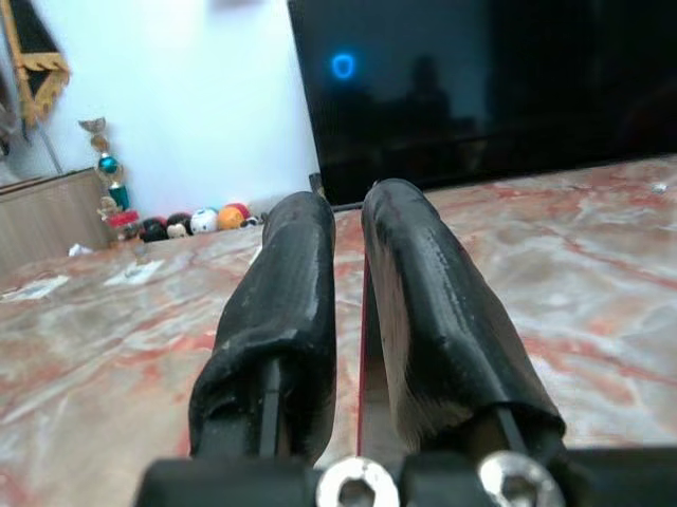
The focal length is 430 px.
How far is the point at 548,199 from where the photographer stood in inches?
30.03

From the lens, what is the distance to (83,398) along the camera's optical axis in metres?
0.464

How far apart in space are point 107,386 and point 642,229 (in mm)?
711

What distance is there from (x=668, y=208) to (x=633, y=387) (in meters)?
0.445

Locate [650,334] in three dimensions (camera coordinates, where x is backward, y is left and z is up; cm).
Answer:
(-37.3, -27.6, -7.4)

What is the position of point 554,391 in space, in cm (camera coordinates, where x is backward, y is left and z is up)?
(-33.1, -17.0, -11.1)

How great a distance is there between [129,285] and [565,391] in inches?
28.56

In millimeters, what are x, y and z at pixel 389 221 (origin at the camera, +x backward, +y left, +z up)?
(-81, -10, 5)

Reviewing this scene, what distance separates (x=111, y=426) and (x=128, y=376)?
87mm

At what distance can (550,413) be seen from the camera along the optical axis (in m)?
0.067

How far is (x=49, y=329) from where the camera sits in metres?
0.661

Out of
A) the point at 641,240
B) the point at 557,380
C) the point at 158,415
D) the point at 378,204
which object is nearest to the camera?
the point at 378,204

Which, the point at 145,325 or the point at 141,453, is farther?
the point at 145,325

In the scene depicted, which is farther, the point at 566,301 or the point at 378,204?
the point at 566,301

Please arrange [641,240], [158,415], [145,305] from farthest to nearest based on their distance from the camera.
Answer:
[145,305] > [641,240] > [158,415]

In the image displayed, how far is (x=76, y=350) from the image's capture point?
577 mm

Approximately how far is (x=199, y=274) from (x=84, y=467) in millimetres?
435

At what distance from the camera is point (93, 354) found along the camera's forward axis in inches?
21.87

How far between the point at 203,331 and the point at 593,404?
0.443m

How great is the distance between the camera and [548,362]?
1.190 feet

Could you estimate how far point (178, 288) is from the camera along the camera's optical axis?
0.719 metres

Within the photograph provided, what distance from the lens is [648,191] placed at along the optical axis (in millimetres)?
713

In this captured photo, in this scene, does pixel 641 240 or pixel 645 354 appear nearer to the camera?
pixel 645 354
